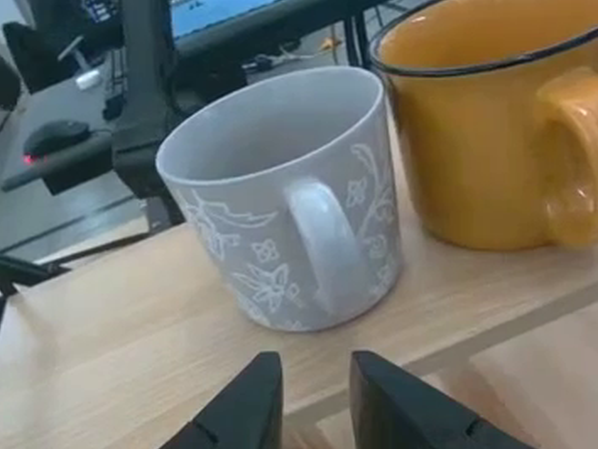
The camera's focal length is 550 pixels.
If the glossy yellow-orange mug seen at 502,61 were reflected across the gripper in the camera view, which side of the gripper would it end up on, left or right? Left
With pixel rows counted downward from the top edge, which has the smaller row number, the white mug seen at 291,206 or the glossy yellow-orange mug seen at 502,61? The glossy yellow-orange mug
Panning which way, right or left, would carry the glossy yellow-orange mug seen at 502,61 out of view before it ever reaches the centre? Left
